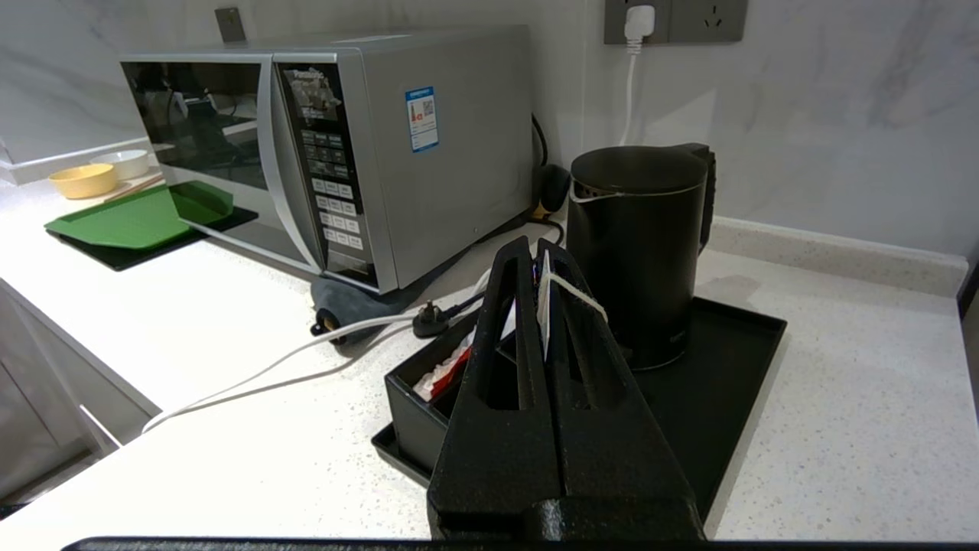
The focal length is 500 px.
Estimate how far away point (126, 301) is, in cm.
65.8
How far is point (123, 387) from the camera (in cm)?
53.3
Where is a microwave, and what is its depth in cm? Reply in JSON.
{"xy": [358, 131], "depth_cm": 48.1}
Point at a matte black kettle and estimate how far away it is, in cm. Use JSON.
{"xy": [640, 211], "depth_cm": 39.9}
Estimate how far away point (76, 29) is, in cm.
116.9
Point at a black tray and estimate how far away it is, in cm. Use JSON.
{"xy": [698, 391], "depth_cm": 44.0}
